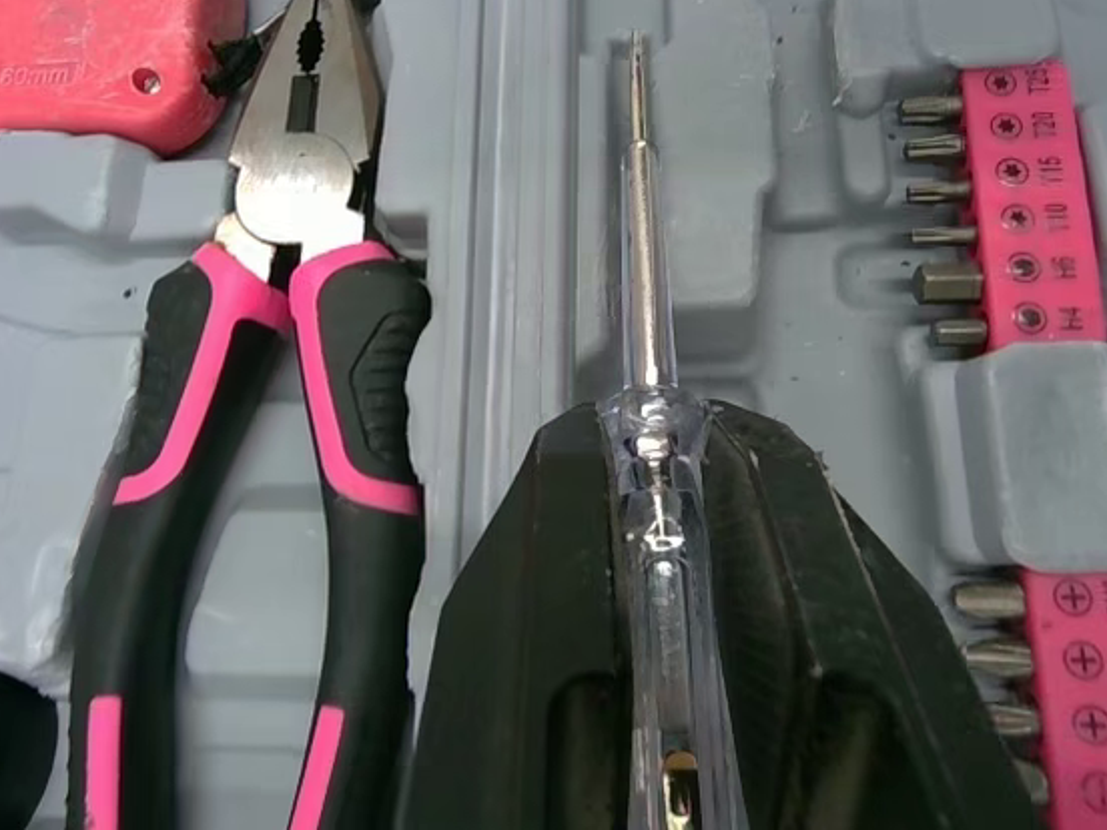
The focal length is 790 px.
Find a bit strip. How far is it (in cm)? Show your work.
Pixel: (1067, 317)
Opposite edges: (972, 210), (1090, 199)
Size in pixels = sqrt((1090 - 972)^2 + (210 - 199)^2) = 119 px
Real size ≈ 1.7 cm
Distance from the camera = focal length * real size / size in pixels = 790 * 1.7 / 119 = 11.3 cm
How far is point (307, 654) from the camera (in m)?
0.12
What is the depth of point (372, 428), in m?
0.12
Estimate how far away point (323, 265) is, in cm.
12.5
